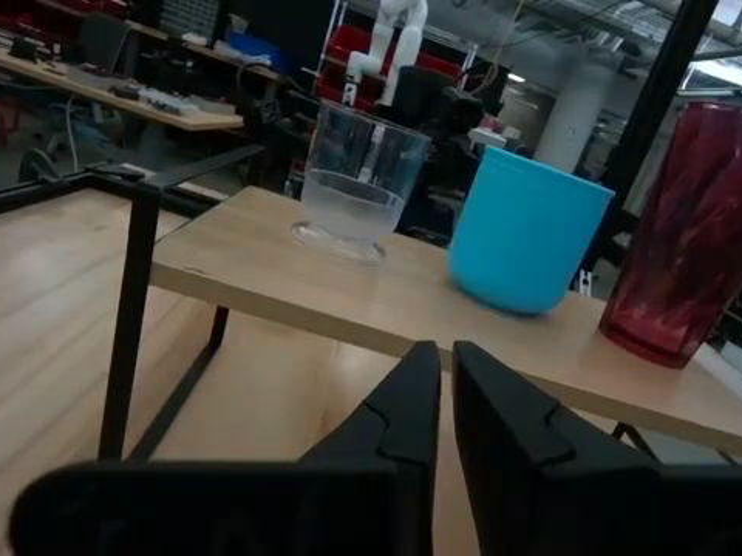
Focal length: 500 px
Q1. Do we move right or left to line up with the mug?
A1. right

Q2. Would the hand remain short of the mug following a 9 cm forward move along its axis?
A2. yes

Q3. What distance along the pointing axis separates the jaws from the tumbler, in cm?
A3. 21.2 cm

